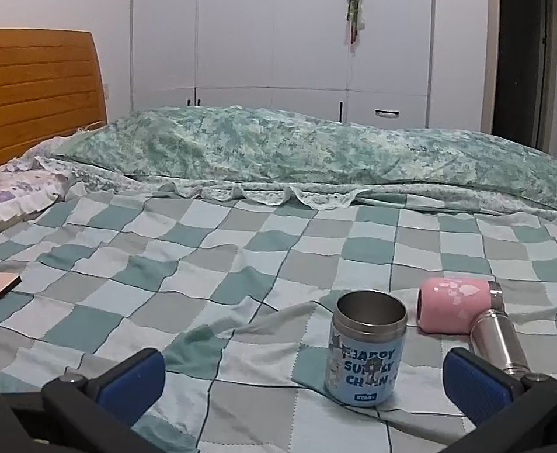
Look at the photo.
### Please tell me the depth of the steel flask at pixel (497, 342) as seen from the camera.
47.0 centimetres

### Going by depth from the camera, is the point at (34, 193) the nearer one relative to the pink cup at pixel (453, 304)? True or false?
false

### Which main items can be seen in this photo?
Bed, bedding, drinkware, white cupboards, gripper fingers

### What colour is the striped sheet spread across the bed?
The sheet isn't striped; it has a checked pattern in green, grey and white.

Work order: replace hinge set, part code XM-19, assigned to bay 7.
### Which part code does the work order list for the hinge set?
The work order lists part code XM-19.

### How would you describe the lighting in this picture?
Dim, soft indoor light

